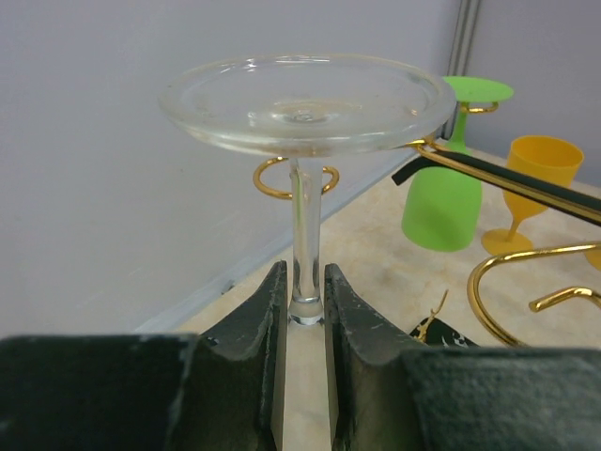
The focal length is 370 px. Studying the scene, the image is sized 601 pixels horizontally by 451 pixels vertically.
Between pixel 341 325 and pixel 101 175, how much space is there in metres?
0.367

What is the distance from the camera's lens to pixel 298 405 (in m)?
0.402

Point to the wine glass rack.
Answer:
(476, 292)

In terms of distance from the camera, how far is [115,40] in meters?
0.331

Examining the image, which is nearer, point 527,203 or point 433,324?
point 433,324

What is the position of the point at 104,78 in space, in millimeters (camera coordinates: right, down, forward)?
(-186, -137, 337)

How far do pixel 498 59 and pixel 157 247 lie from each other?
746mm

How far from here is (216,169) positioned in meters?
0.475

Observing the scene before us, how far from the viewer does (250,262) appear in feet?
1.891

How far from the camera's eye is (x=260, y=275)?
0.554 m

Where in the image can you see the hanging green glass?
(442, 203)

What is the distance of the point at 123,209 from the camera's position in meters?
0.406

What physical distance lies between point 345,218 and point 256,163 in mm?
202

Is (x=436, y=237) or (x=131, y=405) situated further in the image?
(x=436, y=237)

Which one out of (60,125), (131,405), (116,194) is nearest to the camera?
(131,405)

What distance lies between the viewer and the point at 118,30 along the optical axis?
0.328 metres

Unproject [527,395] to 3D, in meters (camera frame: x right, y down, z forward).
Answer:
(0.019, 0.014, 0.031)

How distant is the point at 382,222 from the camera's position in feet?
2.081

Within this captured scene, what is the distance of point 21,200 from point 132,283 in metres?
0.164
